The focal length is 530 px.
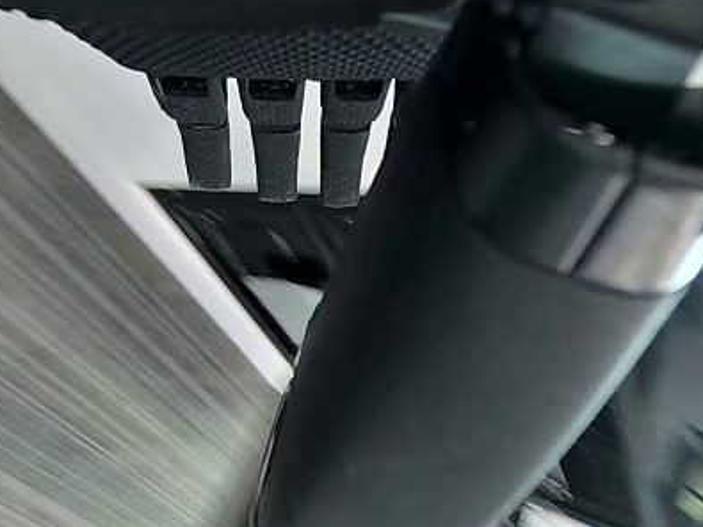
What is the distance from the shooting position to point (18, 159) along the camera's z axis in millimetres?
610

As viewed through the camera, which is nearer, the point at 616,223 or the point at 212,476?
the point at 616,223

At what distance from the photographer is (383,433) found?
0.214 ft

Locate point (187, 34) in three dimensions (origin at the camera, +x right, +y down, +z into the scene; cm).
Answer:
(-2.4, -3.4, 7.6)

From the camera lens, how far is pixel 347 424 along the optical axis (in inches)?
2.61

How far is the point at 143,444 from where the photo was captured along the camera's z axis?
2.658 ft

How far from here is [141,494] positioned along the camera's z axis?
821 mm

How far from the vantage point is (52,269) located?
0.662 metres

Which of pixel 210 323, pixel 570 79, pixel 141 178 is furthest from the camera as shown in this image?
pixel 210 323

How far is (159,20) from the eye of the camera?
0.178ft

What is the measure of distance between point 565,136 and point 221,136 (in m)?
0.110

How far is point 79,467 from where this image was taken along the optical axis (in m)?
0.731

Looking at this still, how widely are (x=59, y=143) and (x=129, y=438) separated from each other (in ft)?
1.439

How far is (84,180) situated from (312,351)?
71.6 centimetres

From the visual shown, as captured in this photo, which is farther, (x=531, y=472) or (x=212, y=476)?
(x=212, y=476)

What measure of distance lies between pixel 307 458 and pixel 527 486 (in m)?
0.028

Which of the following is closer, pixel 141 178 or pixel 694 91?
pixel 694 91

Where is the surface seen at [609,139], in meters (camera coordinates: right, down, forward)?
(0.022, -0.010, 0.046)

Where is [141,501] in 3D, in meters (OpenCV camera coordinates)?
(-0.323, 0.365, 0.823)

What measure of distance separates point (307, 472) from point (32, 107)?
0.698m

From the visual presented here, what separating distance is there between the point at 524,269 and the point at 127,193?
0.700m

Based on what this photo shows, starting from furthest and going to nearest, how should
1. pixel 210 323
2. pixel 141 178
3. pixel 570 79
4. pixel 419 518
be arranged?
pixel 210 323
pixel 141 178
pixel 419 518
pixel 570 79

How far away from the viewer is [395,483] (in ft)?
0.227
